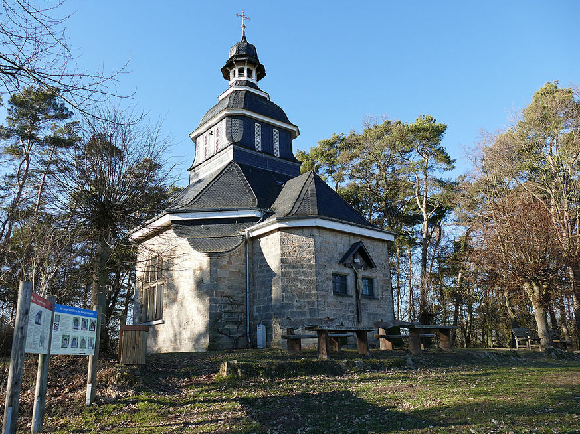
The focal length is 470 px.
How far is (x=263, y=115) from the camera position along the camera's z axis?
960 inches

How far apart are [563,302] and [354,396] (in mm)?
17372

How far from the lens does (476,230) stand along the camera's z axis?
74.1 feet

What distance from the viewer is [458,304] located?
98.5 feet

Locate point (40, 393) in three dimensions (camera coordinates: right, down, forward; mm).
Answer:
(-3745, 2651, 7029)

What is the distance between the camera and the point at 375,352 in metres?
13.8

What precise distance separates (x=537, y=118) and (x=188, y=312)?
1872 centimetres

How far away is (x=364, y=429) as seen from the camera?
6610 mm

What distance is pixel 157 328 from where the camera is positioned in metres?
17.4

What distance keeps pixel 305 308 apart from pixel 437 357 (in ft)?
13.9

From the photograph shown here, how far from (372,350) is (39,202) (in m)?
11.1

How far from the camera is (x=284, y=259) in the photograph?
614 inches

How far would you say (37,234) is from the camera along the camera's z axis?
1149 centimetres

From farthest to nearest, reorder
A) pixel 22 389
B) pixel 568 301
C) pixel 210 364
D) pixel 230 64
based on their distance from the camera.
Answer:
pixel 230 64
pixel 568 301
pixel 210 364
pixel 22 389

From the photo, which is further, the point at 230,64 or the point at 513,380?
the point at 230,64

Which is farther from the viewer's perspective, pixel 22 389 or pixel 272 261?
pixel 272 261

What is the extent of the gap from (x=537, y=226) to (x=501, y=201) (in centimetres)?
226

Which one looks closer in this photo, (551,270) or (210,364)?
(210,364)

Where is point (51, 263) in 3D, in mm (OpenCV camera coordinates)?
(-5626, 1089, 11034)

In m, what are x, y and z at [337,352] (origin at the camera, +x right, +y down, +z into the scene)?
(1.33, 3.80, 13.18)

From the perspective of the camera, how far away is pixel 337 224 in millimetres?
16222

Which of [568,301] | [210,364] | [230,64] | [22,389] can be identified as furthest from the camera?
[230,64]

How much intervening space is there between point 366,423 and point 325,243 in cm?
935
